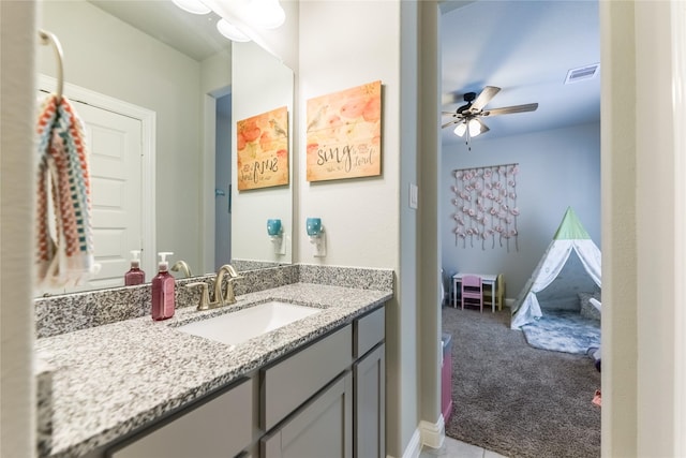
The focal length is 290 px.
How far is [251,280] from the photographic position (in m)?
1.38

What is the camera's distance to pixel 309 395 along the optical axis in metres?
0.87

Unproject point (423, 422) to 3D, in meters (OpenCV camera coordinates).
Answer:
(0.46, 1.10, 1.63)

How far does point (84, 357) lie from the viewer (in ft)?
2.11

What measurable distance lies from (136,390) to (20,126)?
454mm

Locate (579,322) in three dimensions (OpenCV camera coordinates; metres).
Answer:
(3.05, 1.20, 3.69)

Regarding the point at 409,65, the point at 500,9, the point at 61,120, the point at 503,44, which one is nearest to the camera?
the point at 61,120

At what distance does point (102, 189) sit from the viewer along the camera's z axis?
36.3 inches

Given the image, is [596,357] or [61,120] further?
[596,357]

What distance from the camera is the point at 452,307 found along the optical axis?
4.53 metres

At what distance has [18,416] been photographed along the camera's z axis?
0.30m

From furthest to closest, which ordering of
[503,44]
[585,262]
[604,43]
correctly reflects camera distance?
1. [585,262]
2. [503,44]
3. [604,43]

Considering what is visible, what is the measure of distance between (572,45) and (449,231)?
304 centimetres

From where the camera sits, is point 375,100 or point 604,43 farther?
point 375,100

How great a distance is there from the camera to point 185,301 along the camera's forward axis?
1.10m

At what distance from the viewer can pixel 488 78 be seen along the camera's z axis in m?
2.95

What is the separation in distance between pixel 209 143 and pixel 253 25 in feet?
2.08

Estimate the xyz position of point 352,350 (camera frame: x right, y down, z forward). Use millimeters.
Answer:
(35, 460, 1086)

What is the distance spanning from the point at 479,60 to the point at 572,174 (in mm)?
2767

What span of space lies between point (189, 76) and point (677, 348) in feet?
5.67

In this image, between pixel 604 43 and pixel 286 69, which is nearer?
pixel 604 43

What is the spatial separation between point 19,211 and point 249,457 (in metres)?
0.67

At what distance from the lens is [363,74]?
1463mm
